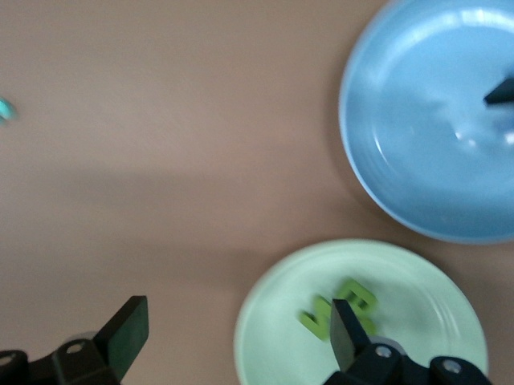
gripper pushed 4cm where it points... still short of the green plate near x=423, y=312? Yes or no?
Yes
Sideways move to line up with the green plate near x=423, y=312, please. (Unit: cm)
14.6cm right
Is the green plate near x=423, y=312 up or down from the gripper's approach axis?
Down
